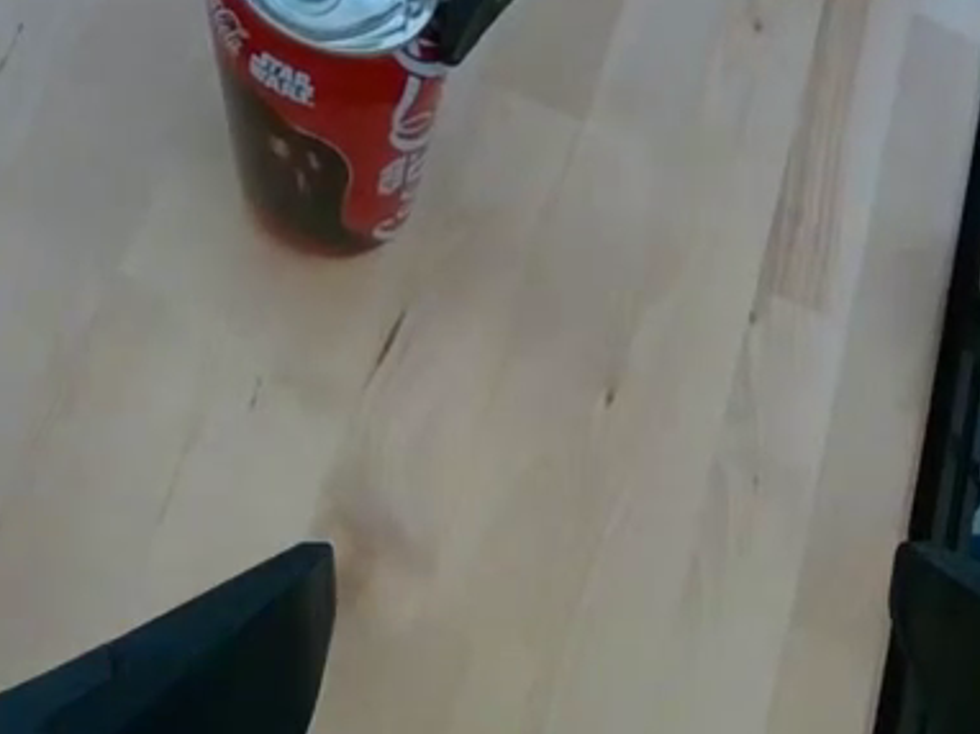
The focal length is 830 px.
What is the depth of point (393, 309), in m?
0.32
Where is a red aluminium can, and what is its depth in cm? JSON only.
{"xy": [329, 68], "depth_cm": 20.7}
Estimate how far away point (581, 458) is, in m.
0.32
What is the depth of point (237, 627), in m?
0.08
